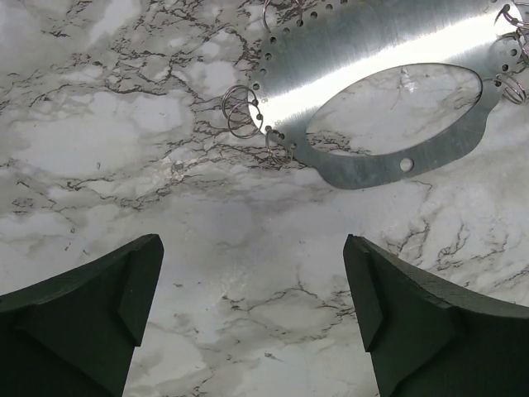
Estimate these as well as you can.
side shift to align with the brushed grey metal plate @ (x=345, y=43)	5.6cm right
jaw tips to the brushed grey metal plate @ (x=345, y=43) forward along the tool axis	12.3cm
